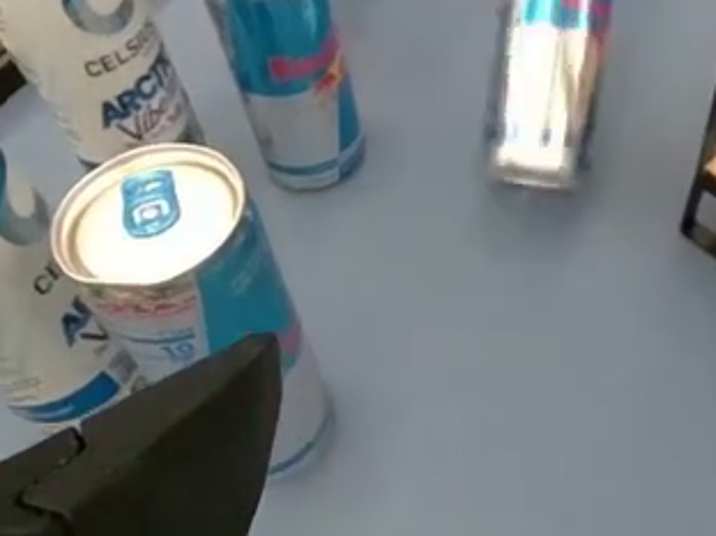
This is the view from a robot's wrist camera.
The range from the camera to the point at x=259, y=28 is 30.0 centimeters.
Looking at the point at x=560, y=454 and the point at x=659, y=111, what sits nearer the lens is the point at x=560, y=454.
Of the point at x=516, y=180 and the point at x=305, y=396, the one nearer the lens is the point at x=305, y=396.
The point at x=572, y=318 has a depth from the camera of 31.8 centimeters.
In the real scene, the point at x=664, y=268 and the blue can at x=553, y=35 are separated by 11.8 centimeters, point to point.
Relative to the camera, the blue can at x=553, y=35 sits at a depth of 32.8 centimeters.
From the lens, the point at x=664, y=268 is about 32.6 centimeters away.
